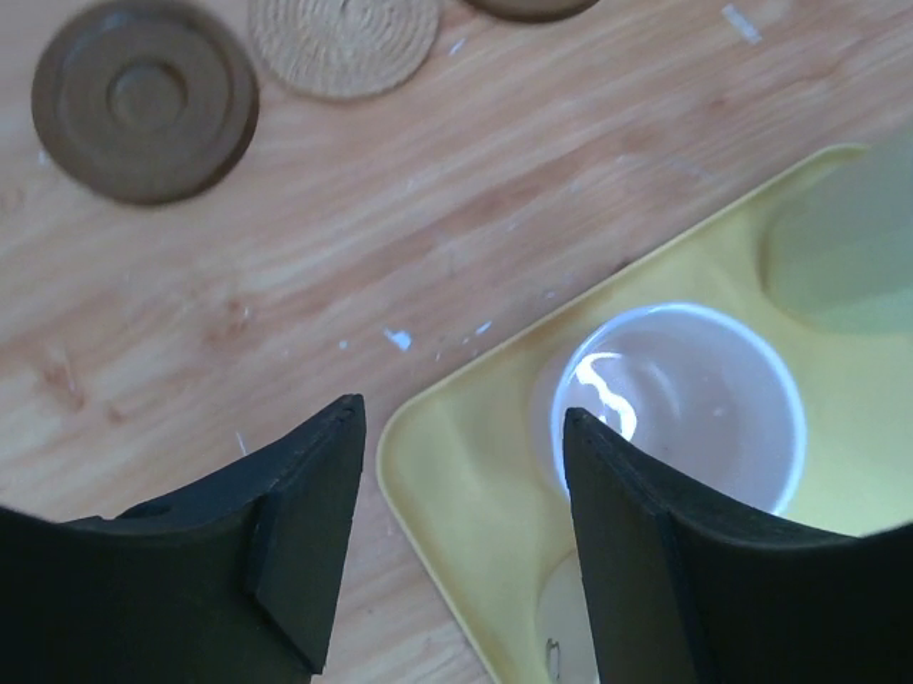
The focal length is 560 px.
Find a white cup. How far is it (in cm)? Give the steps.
Position in the image: (676, 376)
Opposite edges: (533, 390), (803, 414)
Apparent size = sqrt((803 - 533)^2 + (414 - 390)^2) = 271 px
Actual size: about 11.7 cm
Depth = focal length * actual size / apparent size = 560 * 11.7 / 271 = 24.2 cm
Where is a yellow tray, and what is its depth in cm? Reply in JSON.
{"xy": [480, 513], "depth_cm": 26.9}
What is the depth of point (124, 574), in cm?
4.9
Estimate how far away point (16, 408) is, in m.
0.270
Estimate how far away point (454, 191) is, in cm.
28.7
